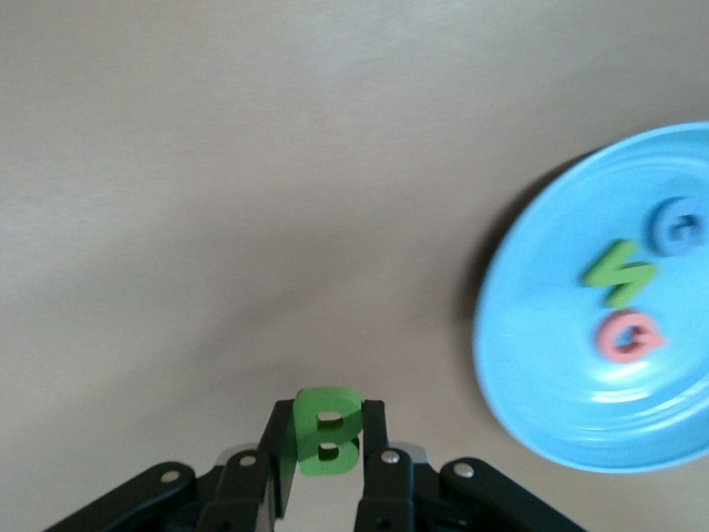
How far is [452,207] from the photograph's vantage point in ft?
0.737

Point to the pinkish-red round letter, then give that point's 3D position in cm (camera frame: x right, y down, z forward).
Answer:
(630, 335), at (15.7, 3.9, 24.4)

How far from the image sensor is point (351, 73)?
0.203 m

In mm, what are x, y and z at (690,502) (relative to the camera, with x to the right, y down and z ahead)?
(229, 161, 293)

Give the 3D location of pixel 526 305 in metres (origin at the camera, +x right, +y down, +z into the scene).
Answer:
(0.094, 0.021, 0.236)

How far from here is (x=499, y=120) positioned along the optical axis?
213 mm

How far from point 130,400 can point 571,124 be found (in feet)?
0.932

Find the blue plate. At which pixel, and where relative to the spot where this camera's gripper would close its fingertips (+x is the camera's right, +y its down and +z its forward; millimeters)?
[554,365], offset (126, -3, 84)

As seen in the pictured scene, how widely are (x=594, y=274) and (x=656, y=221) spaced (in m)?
0.042

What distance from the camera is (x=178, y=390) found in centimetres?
24.6

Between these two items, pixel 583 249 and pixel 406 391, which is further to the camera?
pixel 406 391

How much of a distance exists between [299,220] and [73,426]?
0.596 ft

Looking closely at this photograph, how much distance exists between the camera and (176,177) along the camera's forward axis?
0.212 m

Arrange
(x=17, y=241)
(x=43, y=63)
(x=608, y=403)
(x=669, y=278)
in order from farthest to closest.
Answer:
(x=608, y=403)
(x=669, y=278)
(x=17, y=241)
(x=43, y=63)

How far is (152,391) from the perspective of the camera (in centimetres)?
24.5

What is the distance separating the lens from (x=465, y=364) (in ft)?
0.823

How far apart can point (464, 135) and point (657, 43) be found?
4.03 inches

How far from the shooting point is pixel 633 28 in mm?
205
